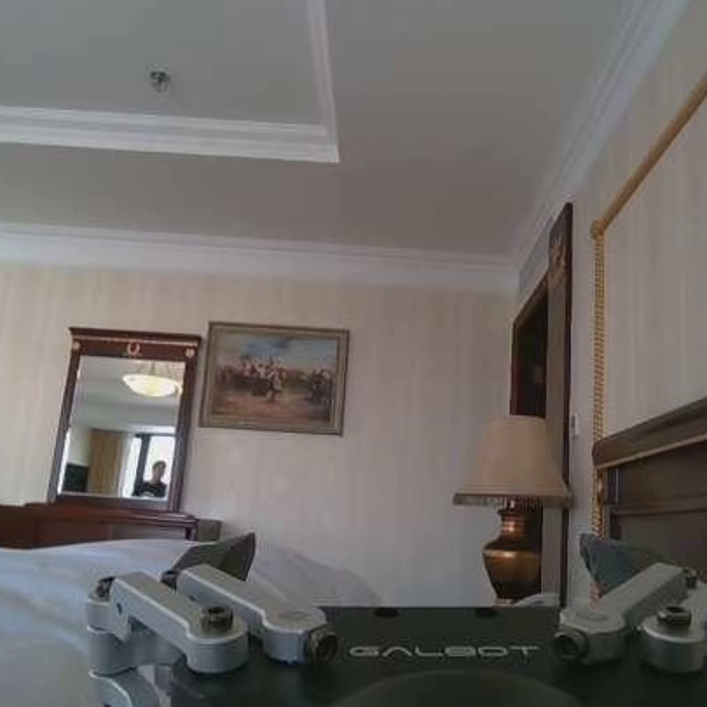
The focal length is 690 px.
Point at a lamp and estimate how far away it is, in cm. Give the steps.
Location: (517, 477)
Opposite edges: (486, 428), (540, 574)
Size in the image = √((540 − 486)² + (574 − 428)²) = 156 px
Real size ≈ 53.9 cm
Distance = focal length × real size / size in the image = 690 × 53.9 / 156 = 238.4 cm
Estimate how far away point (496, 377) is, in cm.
383.7
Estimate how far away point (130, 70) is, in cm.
268.6
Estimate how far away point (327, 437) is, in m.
3.765
